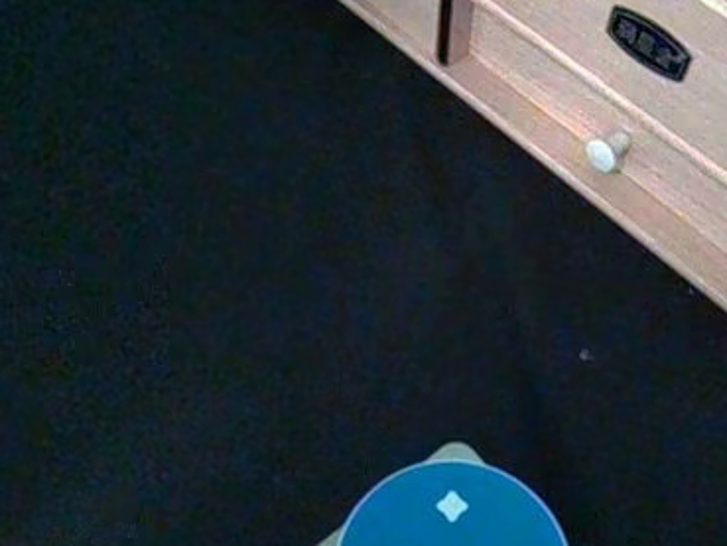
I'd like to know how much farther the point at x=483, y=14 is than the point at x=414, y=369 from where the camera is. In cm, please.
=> 4.4 centimeters
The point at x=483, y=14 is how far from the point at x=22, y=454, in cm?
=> 22.2 centimeters
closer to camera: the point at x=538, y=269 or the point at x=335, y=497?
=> The point at x=335, y=497
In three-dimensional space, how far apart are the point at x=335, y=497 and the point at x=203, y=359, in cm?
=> 6.5 centimeters
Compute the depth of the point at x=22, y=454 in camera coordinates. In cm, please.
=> 24.2 centimeters
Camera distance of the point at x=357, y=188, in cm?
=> 29.5 centimeters
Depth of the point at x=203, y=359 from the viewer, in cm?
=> 25.8 centimeters
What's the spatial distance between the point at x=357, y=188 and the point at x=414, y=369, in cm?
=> 7.8 centimeters
